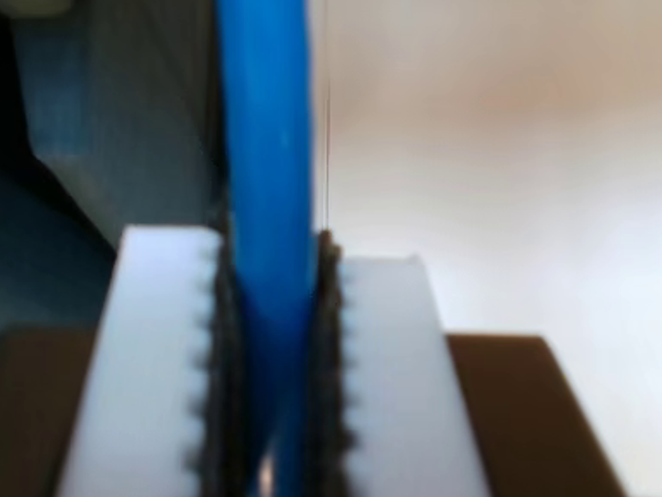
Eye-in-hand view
The estimated depth of the spot at (9, 2) from the camera is 1.00 m.
Weighing the spot at (535, 281) against the spot at (140, 117) for camera distance, the nearer is the spot at (140, 117).
Given the spot at (112, 193) and the spot at (544, 327), the farther one from the lens is the spot at (544, 327).
